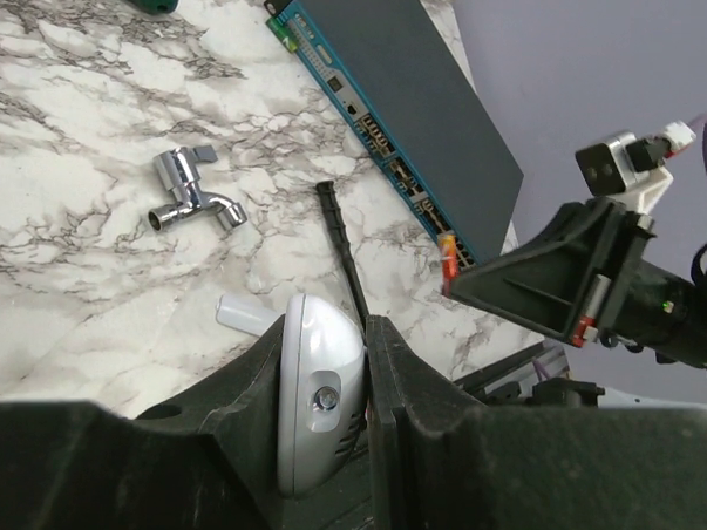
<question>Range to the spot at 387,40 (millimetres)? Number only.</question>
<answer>620</answer>
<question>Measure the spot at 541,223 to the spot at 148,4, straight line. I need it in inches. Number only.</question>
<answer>28.3</answer>
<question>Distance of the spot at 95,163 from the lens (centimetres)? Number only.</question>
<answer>35.1</answer>
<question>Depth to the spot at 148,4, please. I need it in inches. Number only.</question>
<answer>15.9</answer>
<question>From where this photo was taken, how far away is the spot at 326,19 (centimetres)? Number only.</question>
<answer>53.4</answer>
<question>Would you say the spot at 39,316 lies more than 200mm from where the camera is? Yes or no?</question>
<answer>yes</answer>
